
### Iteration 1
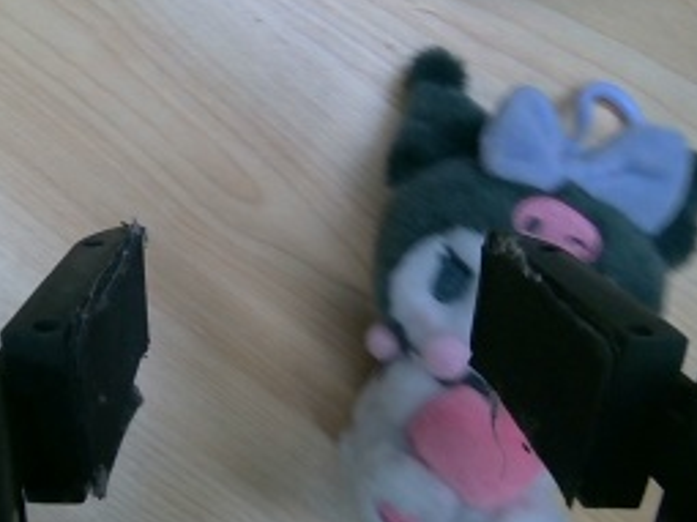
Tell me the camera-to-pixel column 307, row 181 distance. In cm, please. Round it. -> Approximately 18 centimeters.
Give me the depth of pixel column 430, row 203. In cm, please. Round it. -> Somewhere near 15 centimeters.

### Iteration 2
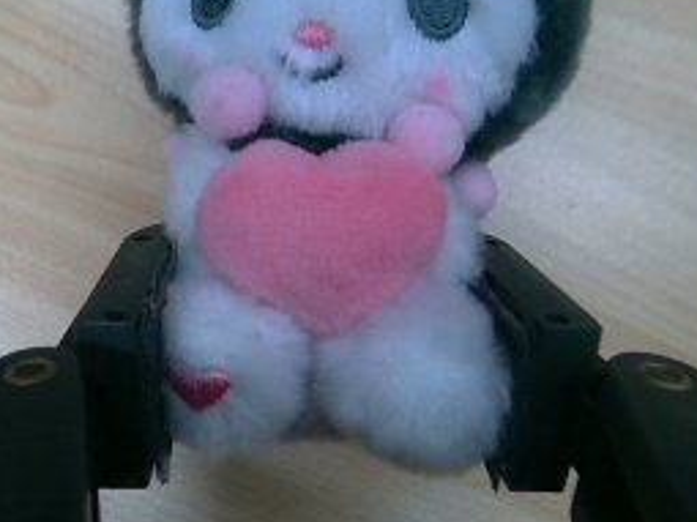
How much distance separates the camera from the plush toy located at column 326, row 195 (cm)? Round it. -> 7 centimeters.
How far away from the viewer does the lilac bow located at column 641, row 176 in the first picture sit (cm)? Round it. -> Maybe 16 centimeters.
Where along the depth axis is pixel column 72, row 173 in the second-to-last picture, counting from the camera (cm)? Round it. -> Estimated at 16 centimeters.
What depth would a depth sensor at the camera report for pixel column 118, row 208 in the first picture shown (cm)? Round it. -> Its depth is about 16 centimeters.
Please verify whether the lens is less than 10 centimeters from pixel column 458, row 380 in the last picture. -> yes
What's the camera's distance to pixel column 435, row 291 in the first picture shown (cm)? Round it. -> 14 centimeters or so.
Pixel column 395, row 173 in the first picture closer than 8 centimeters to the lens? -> no
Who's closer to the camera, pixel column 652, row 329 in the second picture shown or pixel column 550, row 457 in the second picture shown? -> Closer: pixel column 550, row 457 in the second picture shown
